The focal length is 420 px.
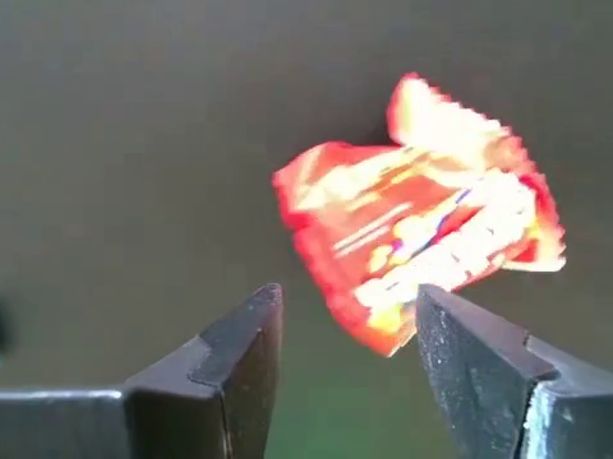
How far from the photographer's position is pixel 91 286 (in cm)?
17.5

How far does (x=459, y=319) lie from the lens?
0.080 meters

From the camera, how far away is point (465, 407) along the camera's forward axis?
7.8 centimetres

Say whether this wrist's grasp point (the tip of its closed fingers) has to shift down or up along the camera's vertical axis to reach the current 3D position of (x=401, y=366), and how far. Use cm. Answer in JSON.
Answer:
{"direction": "down", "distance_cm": 3.3}

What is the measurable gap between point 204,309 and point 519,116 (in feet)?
0.425

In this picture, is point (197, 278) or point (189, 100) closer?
point (189, 100)

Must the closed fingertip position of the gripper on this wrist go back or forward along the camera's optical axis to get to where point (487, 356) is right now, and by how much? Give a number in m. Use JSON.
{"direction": "back", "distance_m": 0.039}

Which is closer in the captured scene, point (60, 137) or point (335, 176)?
point (335, 176)

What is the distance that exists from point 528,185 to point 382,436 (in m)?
0.118

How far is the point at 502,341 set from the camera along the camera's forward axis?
71mm

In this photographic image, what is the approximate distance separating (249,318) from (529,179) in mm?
84

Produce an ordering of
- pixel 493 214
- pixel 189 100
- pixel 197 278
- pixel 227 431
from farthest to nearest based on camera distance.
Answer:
pixel 197 278 → pixel 189 100 → pixel 493 214 → pixel 227 431

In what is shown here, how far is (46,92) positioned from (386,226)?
4.99 inches

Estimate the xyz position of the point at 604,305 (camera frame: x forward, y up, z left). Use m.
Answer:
(0.127, -0.024, -0.094)

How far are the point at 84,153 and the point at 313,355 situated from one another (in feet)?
0.375

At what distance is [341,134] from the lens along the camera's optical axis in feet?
0.420

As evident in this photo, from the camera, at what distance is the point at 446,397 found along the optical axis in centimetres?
8.7

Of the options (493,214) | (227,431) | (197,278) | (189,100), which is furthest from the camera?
(197,278)

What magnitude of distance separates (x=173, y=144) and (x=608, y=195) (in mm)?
136

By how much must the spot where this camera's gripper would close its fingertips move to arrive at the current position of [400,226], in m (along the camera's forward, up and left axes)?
(0.004, 0.019, -0.013)

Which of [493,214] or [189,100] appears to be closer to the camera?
[493,214]

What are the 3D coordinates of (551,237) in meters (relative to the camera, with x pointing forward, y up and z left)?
(0.116, -0.002, -0.070)

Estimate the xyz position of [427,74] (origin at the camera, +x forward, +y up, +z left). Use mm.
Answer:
(116, 44, -34)

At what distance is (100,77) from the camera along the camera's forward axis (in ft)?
0.456

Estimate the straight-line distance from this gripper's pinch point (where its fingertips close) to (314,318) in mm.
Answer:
50

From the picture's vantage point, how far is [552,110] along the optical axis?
0.112 metres

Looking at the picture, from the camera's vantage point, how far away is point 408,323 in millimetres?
118
